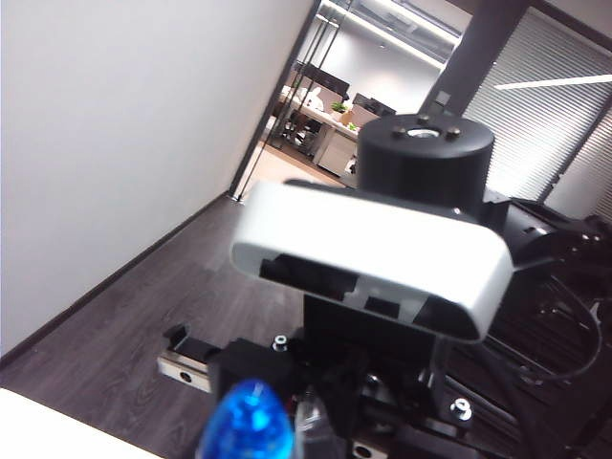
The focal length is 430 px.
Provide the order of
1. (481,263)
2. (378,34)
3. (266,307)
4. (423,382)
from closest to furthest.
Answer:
(481,263) → (423,382) → (266,307) → (378,34)

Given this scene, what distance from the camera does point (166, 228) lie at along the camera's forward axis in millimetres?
2493

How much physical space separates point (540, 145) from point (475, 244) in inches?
135.40

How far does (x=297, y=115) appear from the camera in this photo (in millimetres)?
4568

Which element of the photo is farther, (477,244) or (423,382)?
(423,382)

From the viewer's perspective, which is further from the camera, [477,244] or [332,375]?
[332,375]

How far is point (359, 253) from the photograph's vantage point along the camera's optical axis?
117 millimetres

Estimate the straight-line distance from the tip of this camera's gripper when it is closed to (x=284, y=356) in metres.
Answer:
0.08

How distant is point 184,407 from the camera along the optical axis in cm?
169.9

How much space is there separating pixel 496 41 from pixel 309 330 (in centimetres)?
336.5

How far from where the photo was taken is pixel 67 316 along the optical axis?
5.914ft

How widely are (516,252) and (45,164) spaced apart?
122.7cm

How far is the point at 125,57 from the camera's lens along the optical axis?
1245 millimetres

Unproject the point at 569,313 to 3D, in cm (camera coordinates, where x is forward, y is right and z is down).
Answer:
(24.8, 14.5, 4.7)

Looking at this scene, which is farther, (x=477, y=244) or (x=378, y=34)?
(x=378, y=34)

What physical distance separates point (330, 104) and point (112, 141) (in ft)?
10.96

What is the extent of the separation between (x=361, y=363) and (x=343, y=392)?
0.01 m

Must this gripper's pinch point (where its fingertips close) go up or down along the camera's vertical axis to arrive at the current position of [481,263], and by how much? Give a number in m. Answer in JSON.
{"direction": "up", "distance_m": 0.030}

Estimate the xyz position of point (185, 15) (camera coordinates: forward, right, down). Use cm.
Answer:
(144.8, -42.8, -71.3)

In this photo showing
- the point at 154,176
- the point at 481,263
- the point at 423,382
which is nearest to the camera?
the point at 481,263

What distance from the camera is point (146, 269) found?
239.7 cm

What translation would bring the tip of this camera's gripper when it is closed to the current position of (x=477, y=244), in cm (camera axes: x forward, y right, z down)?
(1.7, 5.1, -3.4)

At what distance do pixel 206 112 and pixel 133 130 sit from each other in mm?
628

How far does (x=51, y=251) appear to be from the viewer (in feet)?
4.59

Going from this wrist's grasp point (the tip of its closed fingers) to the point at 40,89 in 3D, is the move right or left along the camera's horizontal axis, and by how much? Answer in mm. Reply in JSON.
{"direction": "left", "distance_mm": 601}

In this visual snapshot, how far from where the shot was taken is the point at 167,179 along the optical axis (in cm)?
207.6

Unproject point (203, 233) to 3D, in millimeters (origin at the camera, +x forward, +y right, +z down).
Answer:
(3128, -800, 23)
